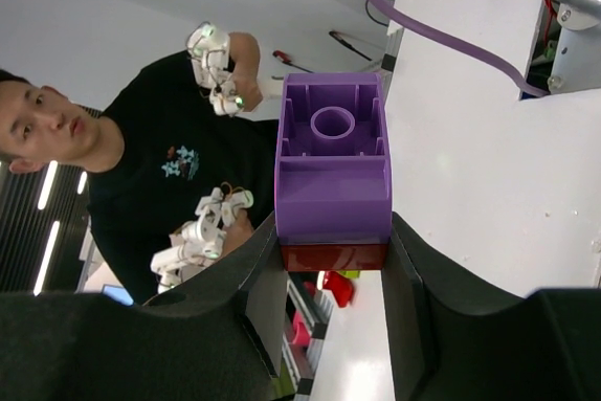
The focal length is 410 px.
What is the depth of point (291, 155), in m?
0.122
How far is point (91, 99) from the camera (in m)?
2.001
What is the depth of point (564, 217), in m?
0.331
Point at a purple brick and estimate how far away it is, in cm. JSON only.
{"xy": [333, 159], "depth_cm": 11.4}
